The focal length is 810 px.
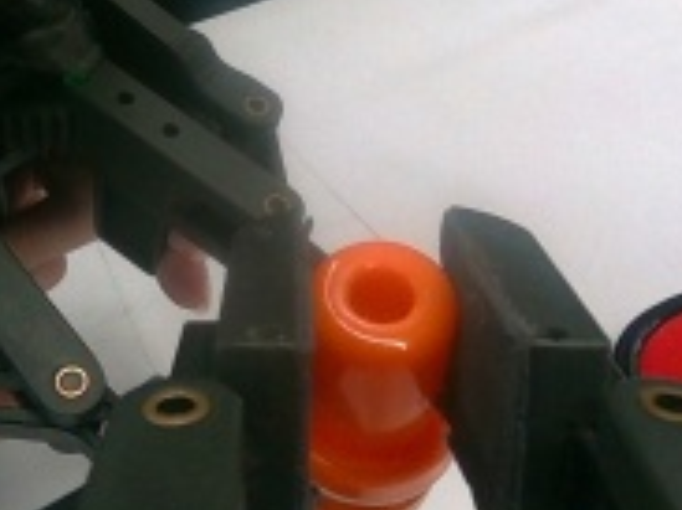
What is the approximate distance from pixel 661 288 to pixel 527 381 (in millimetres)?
198

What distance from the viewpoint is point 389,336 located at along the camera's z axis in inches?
3.45

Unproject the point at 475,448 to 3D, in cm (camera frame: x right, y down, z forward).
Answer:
(1.4, 2.0, 8.3)

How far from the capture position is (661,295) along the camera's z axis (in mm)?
251

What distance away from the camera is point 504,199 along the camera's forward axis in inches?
11.97

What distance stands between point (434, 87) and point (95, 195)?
0.24 m

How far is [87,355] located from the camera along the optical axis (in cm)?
11.4

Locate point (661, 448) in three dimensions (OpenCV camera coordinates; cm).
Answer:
(2.4, 1.5, 6.4)

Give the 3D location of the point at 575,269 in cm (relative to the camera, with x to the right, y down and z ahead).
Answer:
(7.6, 0.5, 26.7)

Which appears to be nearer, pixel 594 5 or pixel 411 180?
pixel 411 180

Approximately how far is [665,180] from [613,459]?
0.826 ft

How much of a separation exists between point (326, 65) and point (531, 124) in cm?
12.4

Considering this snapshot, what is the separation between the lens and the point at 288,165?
34.6 cm

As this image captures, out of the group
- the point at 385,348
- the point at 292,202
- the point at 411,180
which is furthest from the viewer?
the point at 411,180

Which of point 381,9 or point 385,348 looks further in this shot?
point 381,9

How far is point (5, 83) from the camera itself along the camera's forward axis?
13.2 cm

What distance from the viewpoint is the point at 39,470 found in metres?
0.23

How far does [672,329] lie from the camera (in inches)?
8.77

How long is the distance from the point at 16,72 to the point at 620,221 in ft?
0.70

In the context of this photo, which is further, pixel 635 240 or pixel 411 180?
pixel 411 180

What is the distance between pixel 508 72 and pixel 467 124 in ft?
0.16

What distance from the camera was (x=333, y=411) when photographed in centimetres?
9.3

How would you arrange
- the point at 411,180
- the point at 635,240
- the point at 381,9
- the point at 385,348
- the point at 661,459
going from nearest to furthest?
the point at 661,459
the point at 385,348
the point at 635,240
the point at 411,180
the point at 381,9
